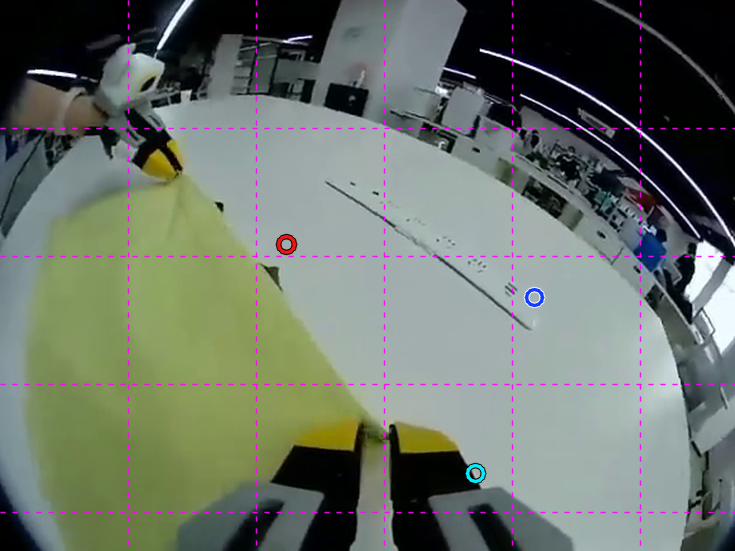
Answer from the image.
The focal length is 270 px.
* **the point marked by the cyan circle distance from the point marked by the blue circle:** 21.3 centimetres.
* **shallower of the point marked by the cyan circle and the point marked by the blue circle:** The point marked by the cyan circle.
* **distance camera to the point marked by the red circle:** 21.2 centimetres.
